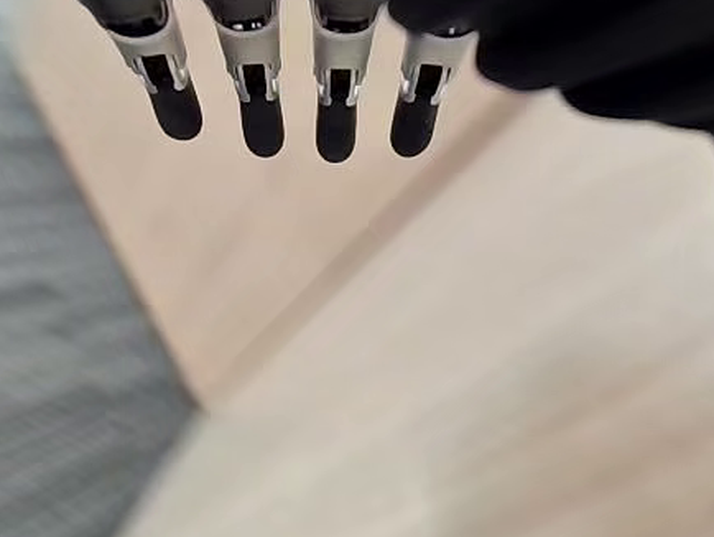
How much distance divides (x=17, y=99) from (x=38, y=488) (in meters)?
0.730

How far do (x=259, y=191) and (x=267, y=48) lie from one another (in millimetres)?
492

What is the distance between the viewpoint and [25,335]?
67.2 centimetres

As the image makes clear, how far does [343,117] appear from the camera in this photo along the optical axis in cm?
16.7

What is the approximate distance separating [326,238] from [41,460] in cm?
43.9

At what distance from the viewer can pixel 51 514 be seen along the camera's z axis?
0.574 meters

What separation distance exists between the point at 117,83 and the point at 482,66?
2.804 ft

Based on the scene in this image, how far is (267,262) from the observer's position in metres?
0.645

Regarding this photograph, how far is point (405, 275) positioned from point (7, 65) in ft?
3.183

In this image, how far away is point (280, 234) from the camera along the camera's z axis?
62.2 centimetres

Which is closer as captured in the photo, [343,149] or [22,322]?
[343,149]

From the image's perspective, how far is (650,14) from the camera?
81 mm

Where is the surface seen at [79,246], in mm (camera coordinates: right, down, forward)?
(-459, -37, 804)

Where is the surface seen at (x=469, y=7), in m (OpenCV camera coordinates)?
(0.019, -0.045, 0.085)

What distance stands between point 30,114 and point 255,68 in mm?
990

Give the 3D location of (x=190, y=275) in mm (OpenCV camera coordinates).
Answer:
(-257, 11, 758)

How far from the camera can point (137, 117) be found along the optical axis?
2.546ft

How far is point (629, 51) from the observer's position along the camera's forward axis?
0.089 m

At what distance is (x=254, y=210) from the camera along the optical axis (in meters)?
0.645
